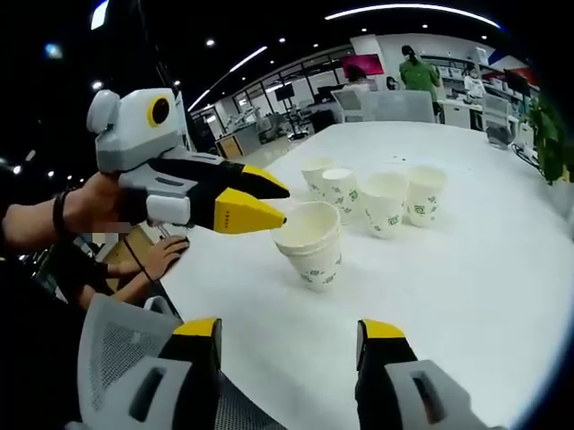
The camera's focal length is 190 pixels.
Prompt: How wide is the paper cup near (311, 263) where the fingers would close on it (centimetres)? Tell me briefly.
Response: Edge to edge, the paper cup near (311, 263) spans 6.3 centimetres.

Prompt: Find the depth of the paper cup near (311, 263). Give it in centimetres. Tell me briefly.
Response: The paper cup near (311, 263) lies at roughly 19.6 centimetres from the camera.

